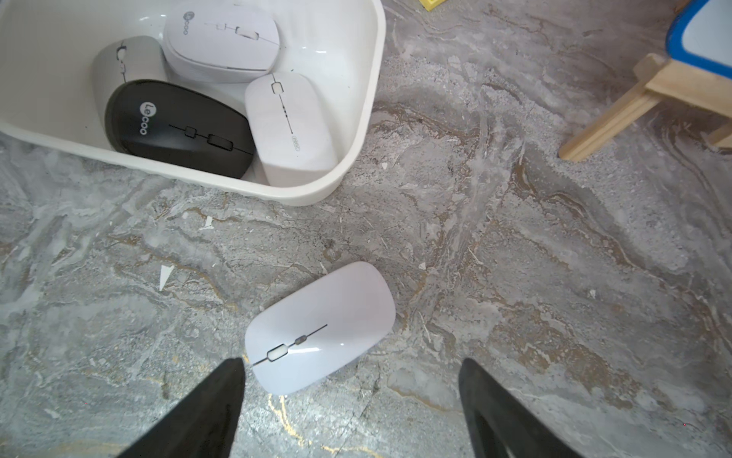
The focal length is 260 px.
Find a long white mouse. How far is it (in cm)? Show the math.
Pixel: (291, 132)
Edges: (254, 139), (324, 117)
Apparent size = √((324 − 254)² + (139 − 117)²) = 73 px
Actual size ≈ 5.7 cm
Distance from the camera = focal length × actual size / apparent size = 260 × 5.7 / 73 = 20.3 cm
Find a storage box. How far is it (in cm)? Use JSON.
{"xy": [54, 34], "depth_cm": 18.6}
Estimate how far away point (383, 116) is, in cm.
23.7
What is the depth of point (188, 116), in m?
0.184
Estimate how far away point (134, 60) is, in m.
0.210
